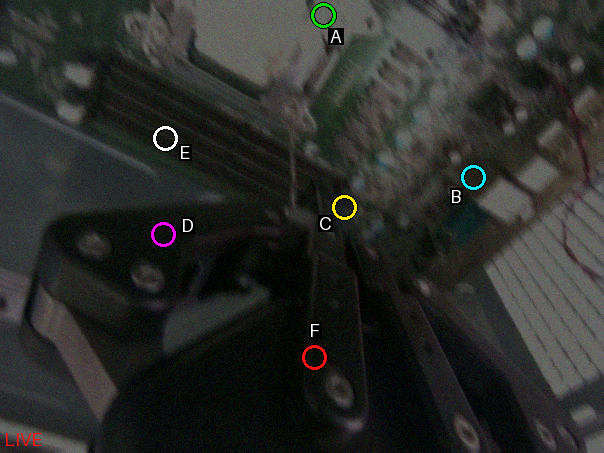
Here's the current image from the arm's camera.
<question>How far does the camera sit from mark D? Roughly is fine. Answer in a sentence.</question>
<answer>It's about 8 cm away.</answer>
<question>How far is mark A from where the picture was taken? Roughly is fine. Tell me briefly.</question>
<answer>Maybe 16 cm.</answer>
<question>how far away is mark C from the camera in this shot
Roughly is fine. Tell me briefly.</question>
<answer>Looks like 15 cm.</answer>
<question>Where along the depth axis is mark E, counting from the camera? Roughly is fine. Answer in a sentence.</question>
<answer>The depth is 20 cm.</answer>
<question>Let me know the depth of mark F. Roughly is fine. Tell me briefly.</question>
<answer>Roughly 7 cm from the viewpoint.</answer>
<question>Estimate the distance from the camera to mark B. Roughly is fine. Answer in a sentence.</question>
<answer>It's about 20 cm away.</answer>
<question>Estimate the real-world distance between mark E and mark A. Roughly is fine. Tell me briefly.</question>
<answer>About 10 cm, straight-line.</answer>
